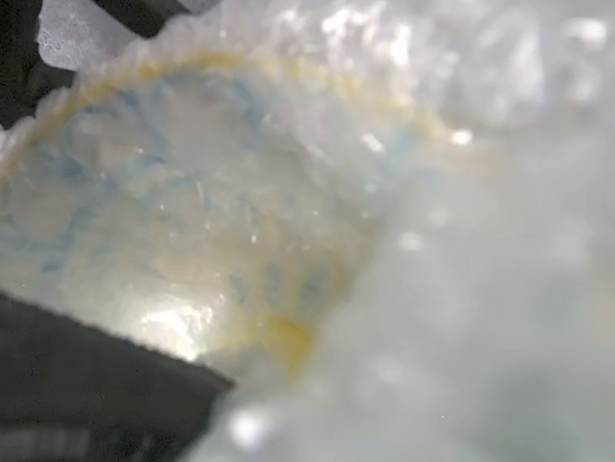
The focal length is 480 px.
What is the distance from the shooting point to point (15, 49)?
9.4 cm

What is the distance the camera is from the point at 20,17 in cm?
9.0

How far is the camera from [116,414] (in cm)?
5.5

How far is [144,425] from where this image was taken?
0.060 metres

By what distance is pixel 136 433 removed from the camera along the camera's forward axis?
60mm

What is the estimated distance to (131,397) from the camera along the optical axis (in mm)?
58
